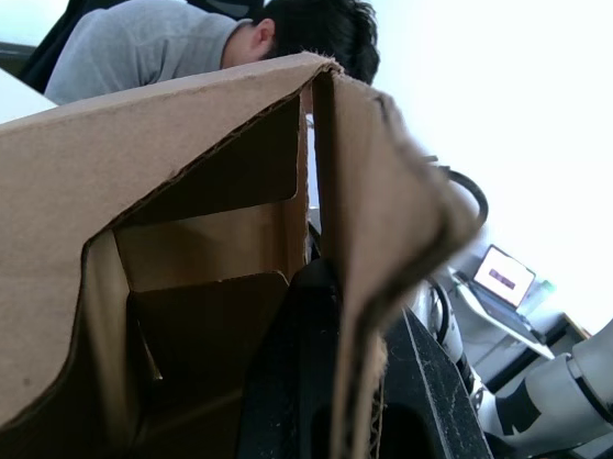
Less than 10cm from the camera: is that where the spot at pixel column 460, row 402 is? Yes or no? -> yes
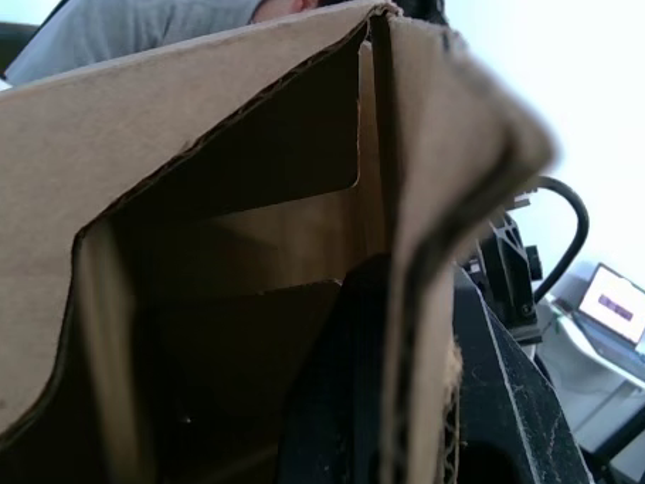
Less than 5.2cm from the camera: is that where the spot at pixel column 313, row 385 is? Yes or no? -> no
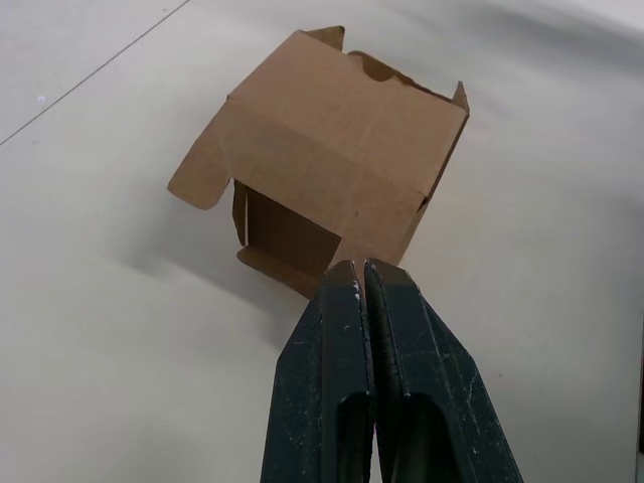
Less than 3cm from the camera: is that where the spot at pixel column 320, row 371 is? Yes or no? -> no
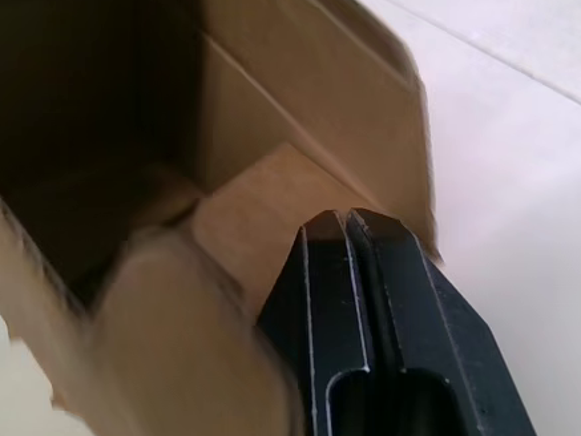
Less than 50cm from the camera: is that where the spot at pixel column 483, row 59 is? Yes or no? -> yes
